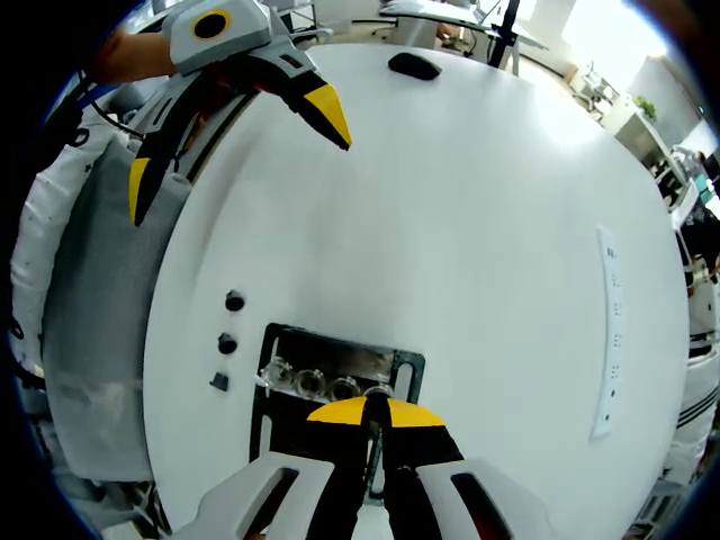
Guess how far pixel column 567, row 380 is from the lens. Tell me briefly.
Maybe 7 inches.
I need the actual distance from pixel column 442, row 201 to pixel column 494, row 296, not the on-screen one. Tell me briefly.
I get 4 inches.
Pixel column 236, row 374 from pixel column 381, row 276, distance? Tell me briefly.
The distance is about 6 inches.
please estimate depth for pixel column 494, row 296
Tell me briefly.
Looks like 8 inches.
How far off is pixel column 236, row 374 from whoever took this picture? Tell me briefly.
Around 7 inches.
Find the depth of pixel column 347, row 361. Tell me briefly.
6 inches from the camera.
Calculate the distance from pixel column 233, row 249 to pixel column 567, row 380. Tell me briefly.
About 15 inches, straight-line.
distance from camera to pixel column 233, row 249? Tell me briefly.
That's 8 inches.
